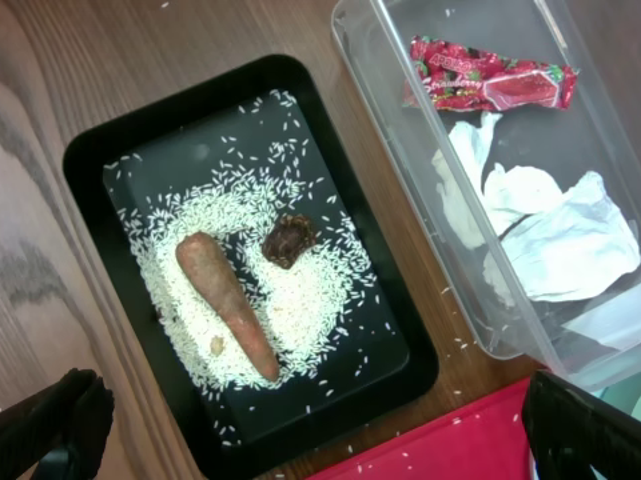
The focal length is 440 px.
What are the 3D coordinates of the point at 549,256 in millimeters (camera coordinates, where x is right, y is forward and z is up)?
(185, 349, -13)

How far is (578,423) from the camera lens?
76 millimetres

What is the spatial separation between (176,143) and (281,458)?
0.847 ft

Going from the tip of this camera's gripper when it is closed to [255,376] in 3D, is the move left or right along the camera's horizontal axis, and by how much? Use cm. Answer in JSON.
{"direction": "left", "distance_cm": 5.0}

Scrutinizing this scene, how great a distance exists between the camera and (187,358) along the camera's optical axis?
1.108ft

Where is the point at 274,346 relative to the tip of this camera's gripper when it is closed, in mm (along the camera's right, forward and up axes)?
(-35, 248, -50)

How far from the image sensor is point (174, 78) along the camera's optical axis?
348 millimetres

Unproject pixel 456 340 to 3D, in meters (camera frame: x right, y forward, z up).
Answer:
(0.112, 0.357, -0.083)

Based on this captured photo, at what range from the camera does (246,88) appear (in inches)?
13.56

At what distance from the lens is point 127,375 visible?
336 mm

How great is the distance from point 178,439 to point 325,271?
17.6cm

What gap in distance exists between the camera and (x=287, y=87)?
13.88 inches

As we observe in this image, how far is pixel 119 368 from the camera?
0.336m

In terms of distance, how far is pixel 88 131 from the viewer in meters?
0.312

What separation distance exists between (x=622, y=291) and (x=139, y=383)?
0.396 metres

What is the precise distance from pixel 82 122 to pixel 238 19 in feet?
0.495

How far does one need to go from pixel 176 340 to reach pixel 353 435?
0.524 feet

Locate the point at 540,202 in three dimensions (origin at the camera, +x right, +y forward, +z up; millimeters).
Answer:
(176, 347, 30)

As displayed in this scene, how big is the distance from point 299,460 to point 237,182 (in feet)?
0.749

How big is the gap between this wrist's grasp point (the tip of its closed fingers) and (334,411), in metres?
0.270

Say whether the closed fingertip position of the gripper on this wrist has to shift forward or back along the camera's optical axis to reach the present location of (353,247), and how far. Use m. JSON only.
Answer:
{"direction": "forward", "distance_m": 0.256}

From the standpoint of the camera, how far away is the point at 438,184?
35.1 cm
